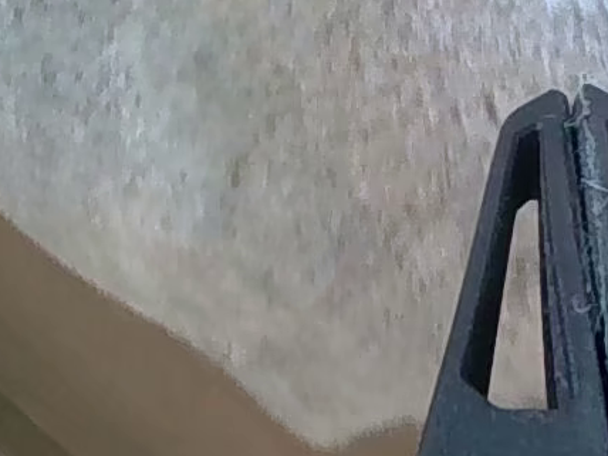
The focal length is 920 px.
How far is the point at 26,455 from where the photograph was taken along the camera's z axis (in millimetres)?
739

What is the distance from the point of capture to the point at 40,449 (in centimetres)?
74.3

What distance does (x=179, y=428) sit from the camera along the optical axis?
52.6 cm

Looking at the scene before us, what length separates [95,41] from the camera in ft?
0.889

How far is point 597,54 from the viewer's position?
15.3cm

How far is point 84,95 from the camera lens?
294 mm

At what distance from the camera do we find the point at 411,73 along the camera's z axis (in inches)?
7.56

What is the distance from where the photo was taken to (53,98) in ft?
1.009
